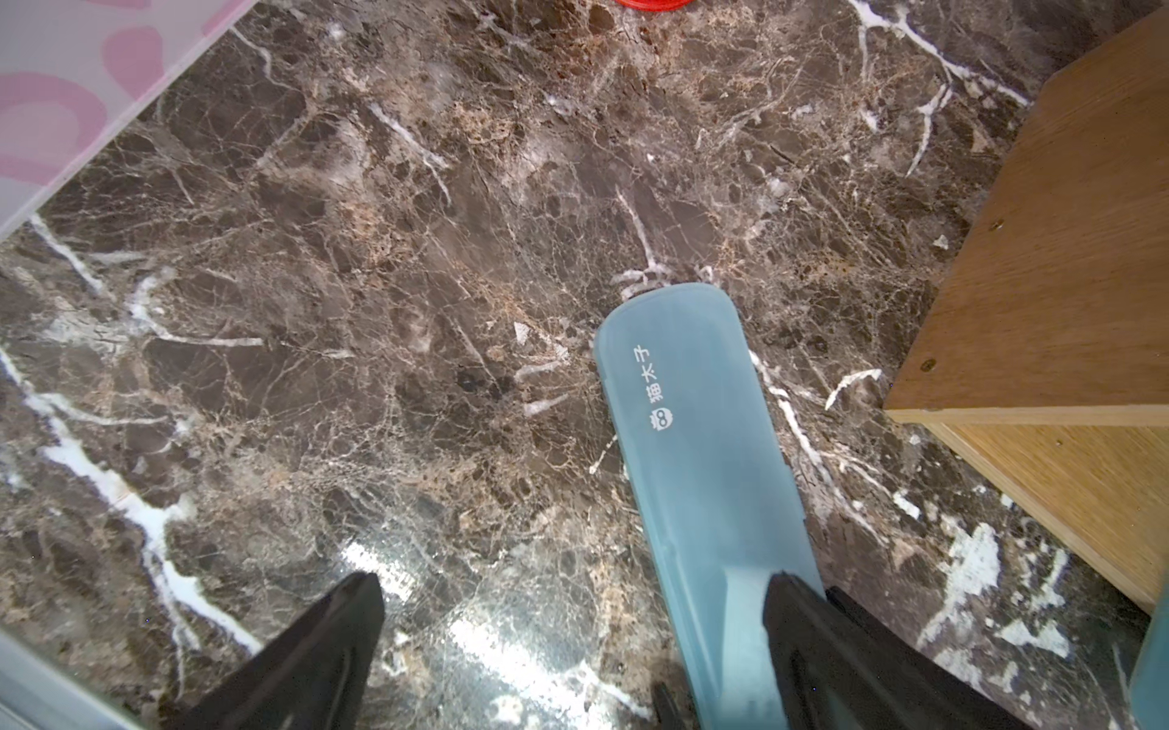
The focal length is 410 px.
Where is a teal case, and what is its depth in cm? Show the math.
Position in the image: (716, 495)
Opposite edges: (645, 531), (796, 487)
Size in pixels = √((796 - 645)² + (531 - 487)²) = 157 px
Real size ≈ 7.9 cm
Depth = focal length × real size / size in pixels = 410 × 7.9 / 157 = 20.6 cm
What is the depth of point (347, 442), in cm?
18.8
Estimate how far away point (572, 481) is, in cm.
20.1
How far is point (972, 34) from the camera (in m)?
0.274
